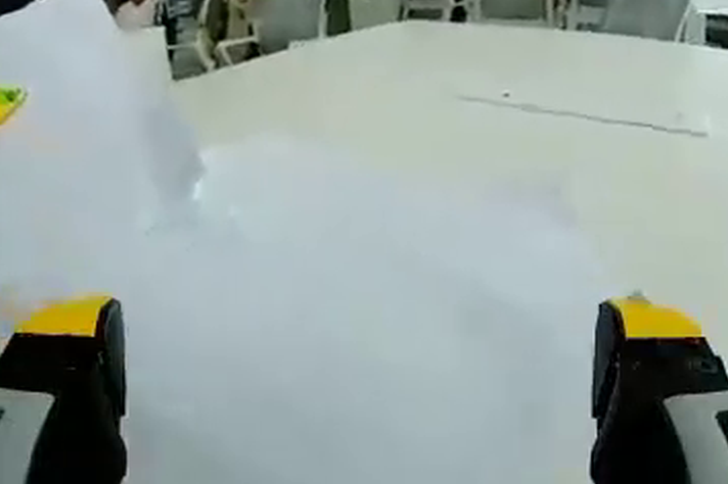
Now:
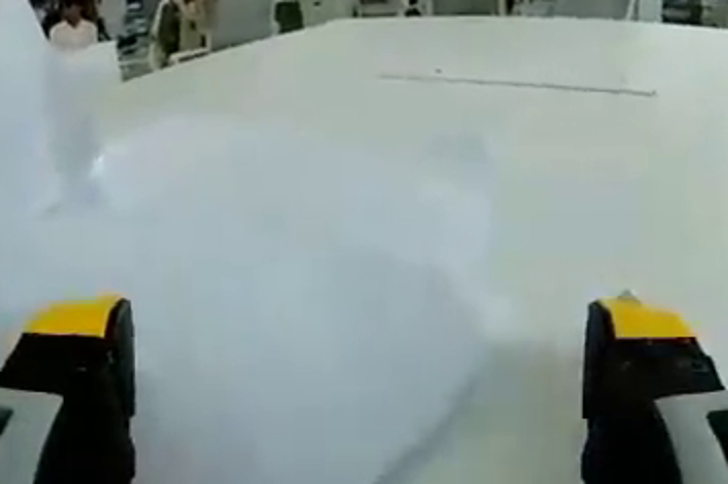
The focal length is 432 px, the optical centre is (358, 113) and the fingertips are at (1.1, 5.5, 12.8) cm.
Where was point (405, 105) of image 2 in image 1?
[476, 132]
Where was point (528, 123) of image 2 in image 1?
[590, 159]
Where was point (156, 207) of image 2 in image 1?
[256, 234]
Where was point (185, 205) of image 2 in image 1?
[285, 233]
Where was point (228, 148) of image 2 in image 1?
[314, 171]
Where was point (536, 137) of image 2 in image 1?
[598, 175]
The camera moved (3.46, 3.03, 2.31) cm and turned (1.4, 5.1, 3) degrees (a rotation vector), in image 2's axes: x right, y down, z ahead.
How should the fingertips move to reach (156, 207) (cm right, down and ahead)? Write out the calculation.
Match in image 1: (256, 234)
Lens distortion: too large to triangulate
Estimated depth: about 23.8 cm
Right of the camera: about -12.3 cm
Down from the camera: about 5.7 cm
Offset = (right, down, depth) - fingertips = (-12.3, 5.7, 23.8) - (1.1, 5.5, 12.8) = (-13.4, 0.2, 11.0) cm
Between the fingers? no
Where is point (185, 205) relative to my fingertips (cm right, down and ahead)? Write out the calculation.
Match in image 1: (285, 233)
Lens distortion: too large to triangulate
Estimated depth: about 23.9 cm
Right of the camera: about -10.3 cm
Down from the camera: about 5.5 cm
Offset = (right, down, depth) - fingertips = (-10.3, 5.5, 23.9) - (1.1, 5.5, 12.8) = (-11.4, 0.0, 11.1) cm
Between the fingers? no
